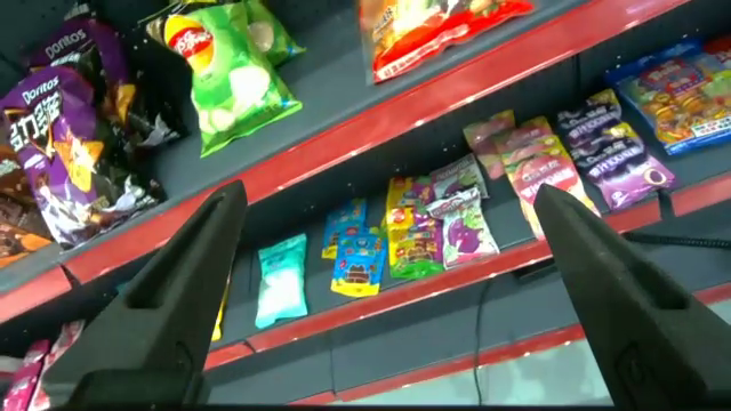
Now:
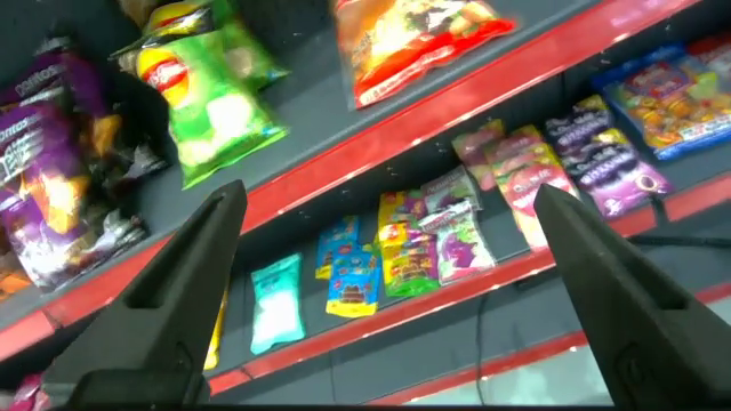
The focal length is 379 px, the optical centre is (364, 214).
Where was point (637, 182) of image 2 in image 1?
[646, 176]
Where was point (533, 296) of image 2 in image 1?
[535, 288]
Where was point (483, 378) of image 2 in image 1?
[480, 367]
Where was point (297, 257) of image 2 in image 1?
[303, 237]
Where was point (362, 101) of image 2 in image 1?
[380, 75]
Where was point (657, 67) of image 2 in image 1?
[672, 64]
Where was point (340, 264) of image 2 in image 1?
[347, 244]
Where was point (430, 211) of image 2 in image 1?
[437, 197]
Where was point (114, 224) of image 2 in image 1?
[134, 185]
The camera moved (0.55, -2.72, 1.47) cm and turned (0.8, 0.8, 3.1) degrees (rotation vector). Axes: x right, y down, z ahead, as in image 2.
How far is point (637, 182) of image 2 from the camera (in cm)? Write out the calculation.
Match in image 1: (646, 176)
Lens distortion: small
With the camera's turn undone = (646, 176) rotated by (-0.8, -0.8, -3.1) degrees = (635, 167)
Disparity in y = 167 - 182 = -15 px
Pixels from centre = 167 - 214 = -47 px
Depth = (focal length × move down - pixels from centre × move ahead) / disparity = (379 × (-2.72) - (-47) × 1.47) / (-15) = (-1030.88 - (-69.09)) / (-15) = -961.79 / (-15) = 64.1 cm
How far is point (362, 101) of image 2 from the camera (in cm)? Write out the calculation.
Match in image 1: (380, 75)
Lens distortion: small
With the camera's turn undone = (380, 75) rotated by (-0.8, -0.8, -3.1) degrees = (367, 81)
Disparity in y = 81 - 101 = -20 px
Pixels from centre = 81 - 214 = -133 px
Depth = (focal length × move down - pixels from centre × move ahead) / disparity = (379 × (-2.72) - (-133) × 1.47) / (-20) = (-1030.88 - (-195.51)) / (-20) = -835.37 / (-20) = 41.8 cm
